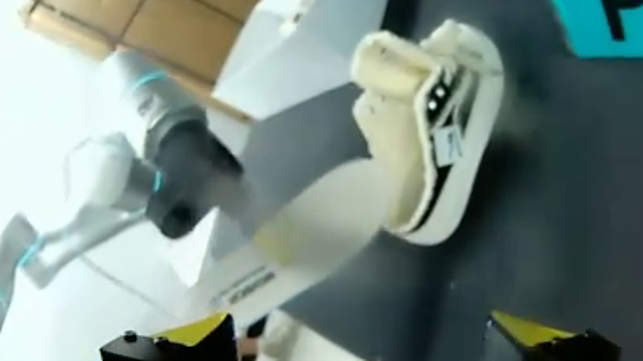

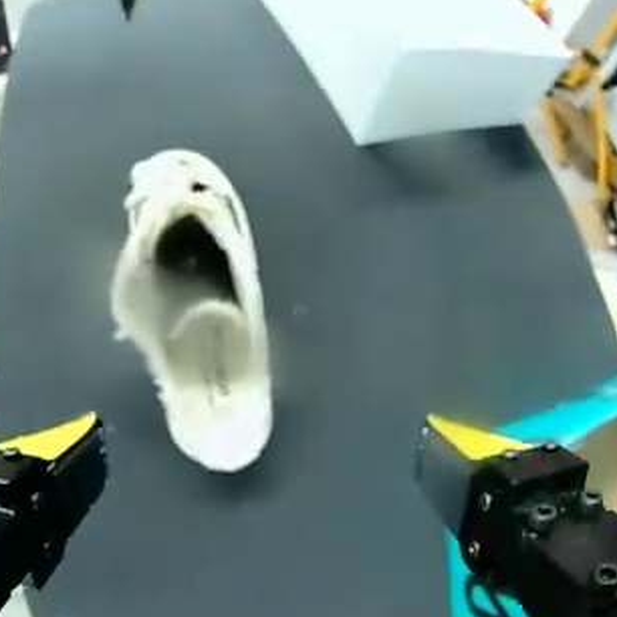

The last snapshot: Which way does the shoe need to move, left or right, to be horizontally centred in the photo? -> right
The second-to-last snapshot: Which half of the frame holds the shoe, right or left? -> right
